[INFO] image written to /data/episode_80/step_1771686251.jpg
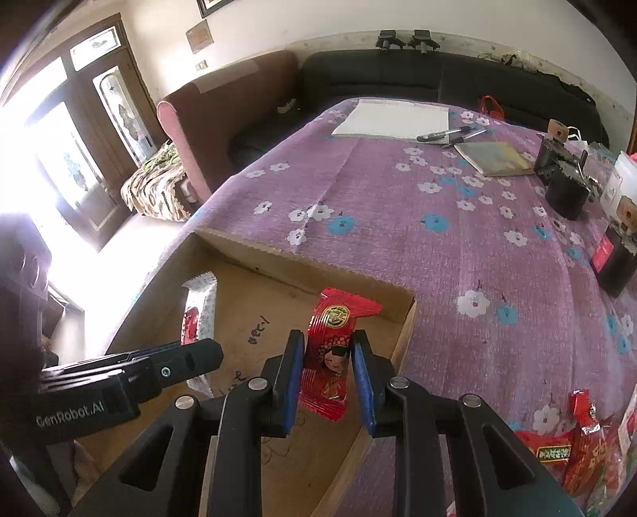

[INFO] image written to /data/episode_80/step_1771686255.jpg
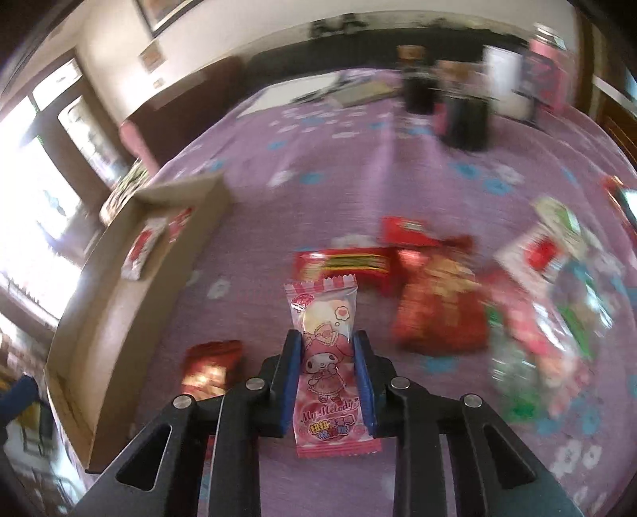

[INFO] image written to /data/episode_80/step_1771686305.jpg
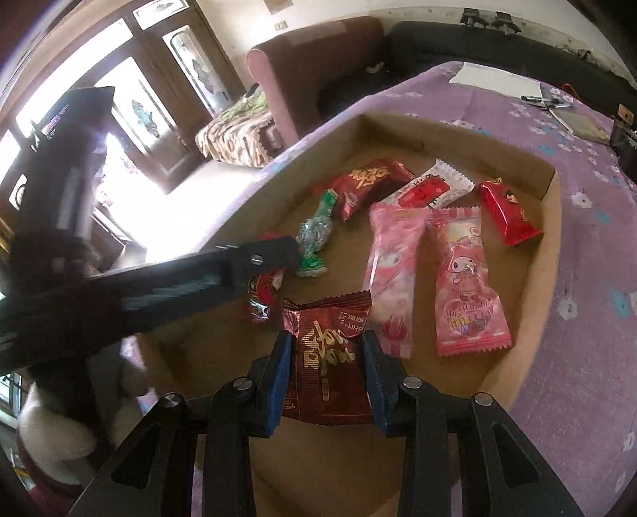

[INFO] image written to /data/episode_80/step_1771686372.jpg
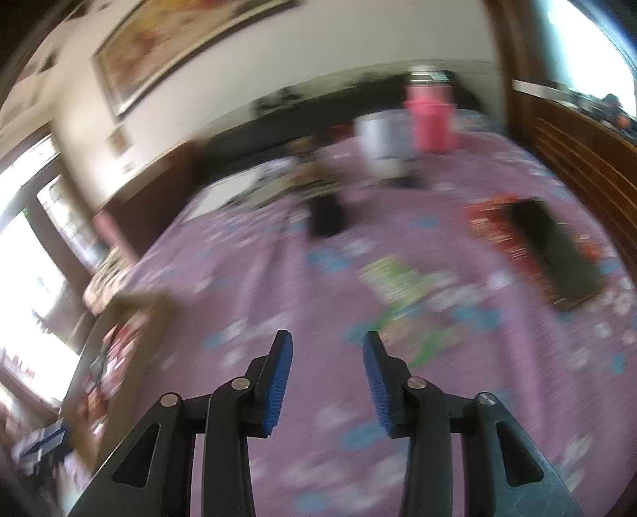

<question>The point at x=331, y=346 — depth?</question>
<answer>208 millimetres</answer>
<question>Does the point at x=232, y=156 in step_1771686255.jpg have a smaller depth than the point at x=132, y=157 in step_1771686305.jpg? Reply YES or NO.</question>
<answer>YES</answer>
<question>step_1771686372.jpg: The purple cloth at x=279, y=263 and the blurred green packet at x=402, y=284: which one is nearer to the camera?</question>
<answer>the blurred green packet</answer>
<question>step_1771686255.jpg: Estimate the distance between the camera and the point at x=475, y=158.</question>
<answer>184 millimetres</answer>
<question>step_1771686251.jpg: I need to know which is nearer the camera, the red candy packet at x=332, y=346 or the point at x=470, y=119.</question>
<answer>the red candy packet at x=332, y=346</answer>
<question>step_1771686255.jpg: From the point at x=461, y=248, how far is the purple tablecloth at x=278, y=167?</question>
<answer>200 millimetres</answer>
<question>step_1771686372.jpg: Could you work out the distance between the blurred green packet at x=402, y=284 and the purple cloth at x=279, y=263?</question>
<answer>153 millimetres</answer>
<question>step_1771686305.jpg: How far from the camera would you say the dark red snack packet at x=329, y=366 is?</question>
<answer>109 millimetres</answer>
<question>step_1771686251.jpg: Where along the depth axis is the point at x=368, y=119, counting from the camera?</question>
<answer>374 millimetres</answer>
